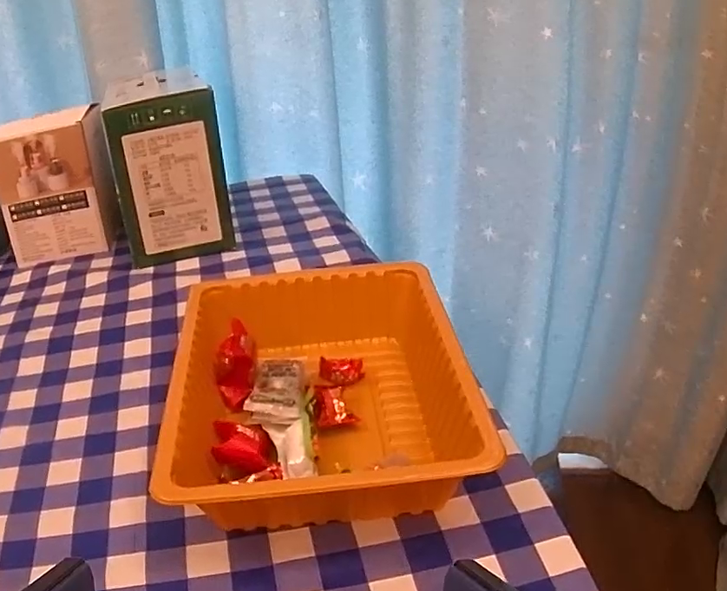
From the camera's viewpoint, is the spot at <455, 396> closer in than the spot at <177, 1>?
Yep.
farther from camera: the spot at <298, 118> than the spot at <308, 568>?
Yep.
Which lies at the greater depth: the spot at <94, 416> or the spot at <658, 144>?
spot at <658, 144>
